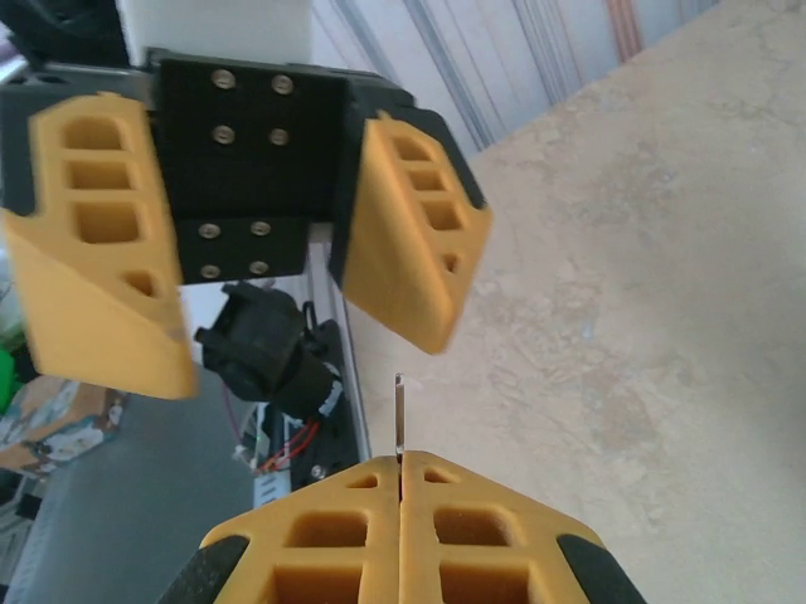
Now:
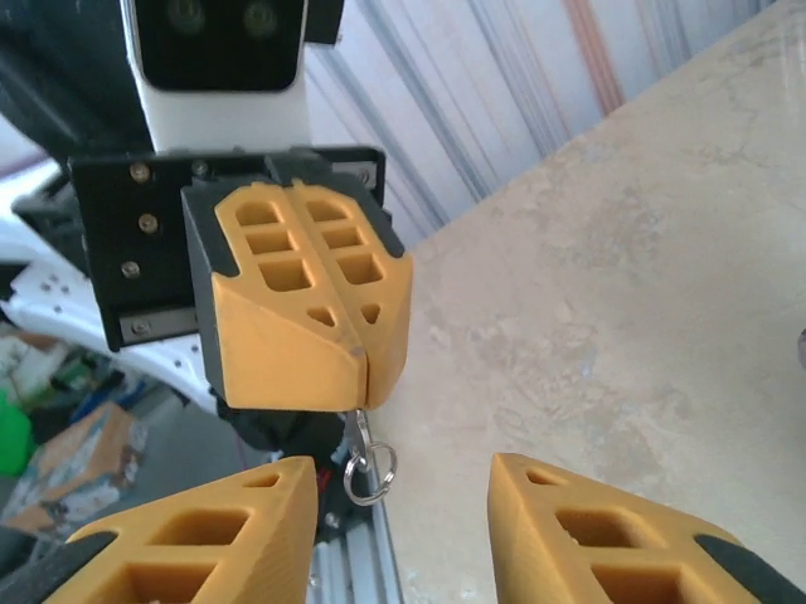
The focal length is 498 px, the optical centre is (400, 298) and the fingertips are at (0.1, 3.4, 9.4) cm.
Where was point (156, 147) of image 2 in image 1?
[132, 41]
